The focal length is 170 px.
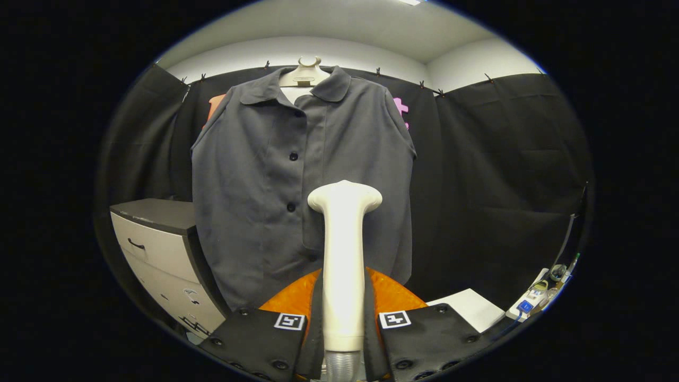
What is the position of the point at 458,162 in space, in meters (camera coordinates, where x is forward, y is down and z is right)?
(1.078, -0.309, 0.862)

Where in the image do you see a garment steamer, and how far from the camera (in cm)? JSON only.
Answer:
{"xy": [344, 255], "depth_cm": 12.2}

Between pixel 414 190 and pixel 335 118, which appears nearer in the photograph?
pixel 335 118

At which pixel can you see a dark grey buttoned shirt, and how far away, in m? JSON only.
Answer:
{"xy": [266, 180], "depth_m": 0.304}

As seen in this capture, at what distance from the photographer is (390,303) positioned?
0.262ft

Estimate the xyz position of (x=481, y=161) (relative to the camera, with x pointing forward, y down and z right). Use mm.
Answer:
(889, -292, 954)

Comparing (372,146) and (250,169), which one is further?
(372,146)

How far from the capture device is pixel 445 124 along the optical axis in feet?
3.682

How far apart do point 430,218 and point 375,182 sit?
1058 millimetres

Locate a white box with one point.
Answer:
[469,308]

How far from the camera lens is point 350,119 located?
0.331 metres

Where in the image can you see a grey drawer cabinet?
[159,250]

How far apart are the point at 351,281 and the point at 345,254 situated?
2.5cm

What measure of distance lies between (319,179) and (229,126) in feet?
0.804

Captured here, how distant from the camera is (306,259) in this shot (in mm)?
309

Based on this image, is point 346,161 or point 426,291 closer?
point 346,161

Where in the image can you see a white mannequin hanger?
(303, 74)

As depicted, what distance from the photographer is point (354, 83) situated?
339 mm

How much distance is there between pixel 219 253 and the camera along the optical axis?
265mm

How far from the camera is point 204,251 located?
0.258 metres

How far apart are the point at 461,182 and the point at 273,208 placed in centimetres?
125.5

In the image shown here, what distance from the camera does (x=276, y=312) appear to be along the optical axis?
0.211 ft
